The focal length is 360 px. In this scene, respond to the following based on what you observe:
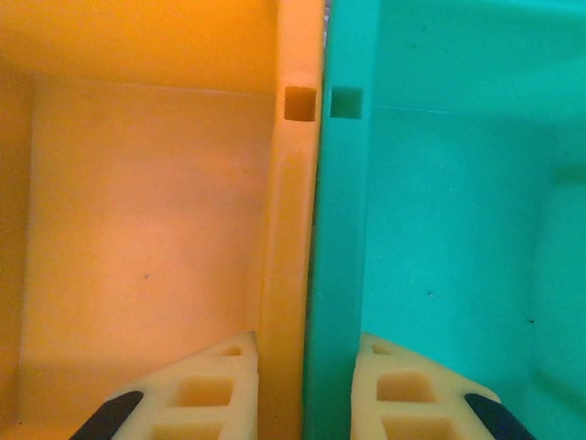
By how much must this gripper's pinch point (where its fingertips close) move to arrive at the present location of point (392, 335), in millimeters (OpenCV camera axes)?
(38, 13, 57)

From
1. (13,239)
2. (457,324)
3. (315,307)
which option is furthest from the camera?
(457,324)

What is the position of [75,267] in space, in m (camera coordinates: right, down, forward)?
(-0.086, 0.018, 0.138)

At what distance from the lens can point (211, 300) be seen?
5.56 inches

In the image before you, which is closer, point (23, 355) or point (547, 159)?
point (23, 355)

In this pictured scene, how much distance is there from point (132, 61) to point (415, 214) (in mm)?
123

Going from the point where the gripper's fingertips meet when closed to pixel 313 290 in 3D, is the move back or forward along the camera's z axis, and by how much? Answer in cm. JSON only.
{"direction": "back", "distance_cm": 2.4}

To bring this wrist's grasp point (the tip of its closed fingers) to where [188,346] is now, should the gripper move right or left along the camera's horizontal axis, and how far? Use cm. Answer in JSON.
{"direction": "left", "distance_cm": 4.4}

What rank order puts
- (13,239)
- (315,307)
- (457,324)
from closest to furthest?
1. (315,307)
2. (13,239)
3. (457,324)

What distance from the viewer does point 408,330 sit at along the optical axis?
15.1 centimetres

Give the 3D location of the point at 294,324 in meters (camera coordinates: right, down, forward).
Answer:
(-0.001, 0.020, 0.069)

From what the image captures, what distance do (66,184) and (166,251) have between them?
46 millimetres

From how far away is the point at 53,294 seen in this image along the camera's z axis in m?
0.137

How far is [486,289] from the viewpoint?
0.155 m

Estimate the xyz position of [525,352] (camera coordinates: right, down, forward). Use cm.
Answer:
(9.9, 5.7, 15.4)

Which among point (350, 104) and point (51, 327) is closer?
point (350, 104)

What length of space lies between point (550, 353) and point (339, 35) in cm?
15.6

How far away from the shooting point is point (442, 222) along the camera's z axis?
0.507 ft

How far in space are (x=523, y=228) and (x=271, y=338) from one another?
0.138 metres

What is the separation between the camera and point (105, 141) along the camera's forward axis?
0.138m

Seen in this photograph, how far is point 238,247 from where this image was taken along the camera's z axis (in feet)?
0.466

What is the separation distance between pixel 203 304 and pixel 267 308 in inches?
3.14

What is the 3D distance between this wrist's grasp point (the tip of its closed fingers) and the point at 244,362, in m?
0.024

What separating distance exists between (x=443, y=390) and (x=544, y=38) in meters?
0.100

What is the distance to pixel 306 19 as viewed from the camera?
0.234 ft

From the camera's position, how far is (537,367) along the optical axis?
0.501 feet

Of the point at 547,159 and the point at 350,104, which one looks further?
the point at 547,159
